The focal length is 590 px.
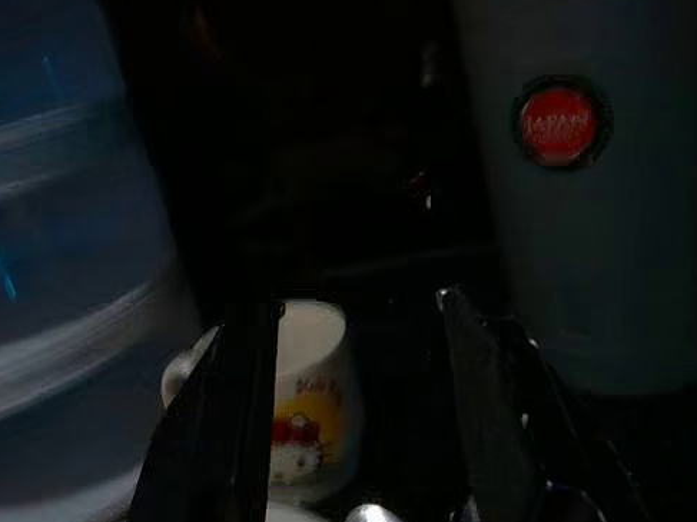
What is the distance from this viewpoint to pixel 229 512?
69mm

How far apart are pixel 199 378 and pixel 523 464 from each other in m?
0.04

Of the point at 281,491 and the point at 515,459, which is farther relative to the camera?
the point at 281,491

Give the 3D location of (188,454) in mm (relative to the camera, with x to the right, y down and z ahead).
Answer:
(-20, 23, 72)

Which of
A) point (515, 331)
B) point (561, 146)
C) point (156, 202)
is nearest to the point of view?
point (515, 331)

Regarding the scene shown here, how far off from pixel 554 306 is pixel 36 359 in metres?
0.31

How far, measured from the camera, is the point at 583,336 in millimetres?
368

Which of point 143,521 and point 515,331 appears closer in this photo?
point 143,521

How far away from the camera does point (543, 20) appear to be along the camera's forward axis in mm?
282

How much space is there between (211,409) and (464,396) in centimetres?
4.3

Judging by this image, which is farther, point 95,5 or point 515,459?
point 95,5

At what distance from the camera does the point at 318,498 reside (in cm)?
33.0

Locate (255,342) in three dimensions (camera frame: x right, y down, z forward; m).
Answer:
(-0.014, 0.012, 0.090)

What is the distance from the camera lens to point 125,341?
0.37 metres

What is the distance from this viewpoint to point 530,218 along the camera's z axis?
0.35 meters

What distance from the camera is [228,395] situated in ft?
0.26

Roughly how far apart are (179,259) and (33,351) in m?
0.13

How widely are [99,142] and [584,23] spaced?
28.7 cm

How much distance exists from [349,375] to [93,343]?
0.16 metres

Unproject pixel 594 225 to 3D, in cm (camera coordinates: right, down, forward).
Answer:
(13.5, -2.0, 32.8)

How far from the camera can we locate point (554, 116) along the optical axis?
0.988ft

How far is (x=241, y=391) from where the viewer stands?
0.263ft

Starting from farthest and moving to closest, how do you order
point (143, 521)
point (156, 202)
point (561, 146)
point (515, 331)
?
point (156, 202)
point (561, 146)
point (515, 331)
point (143, 521)
